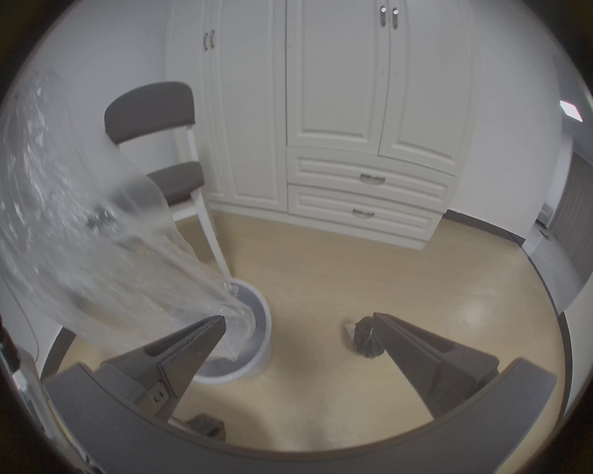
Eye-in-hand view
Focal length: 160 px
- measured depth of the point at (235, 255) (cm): 75
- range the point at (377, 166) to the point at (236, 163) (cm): 71
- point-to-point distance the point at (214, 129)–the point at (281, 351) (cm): 105
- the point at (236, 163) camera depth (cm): 80
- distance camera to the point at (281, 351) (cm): 43
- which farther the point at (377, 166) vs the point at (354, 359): point at (377, 166)
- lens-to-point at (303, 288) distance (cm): 61
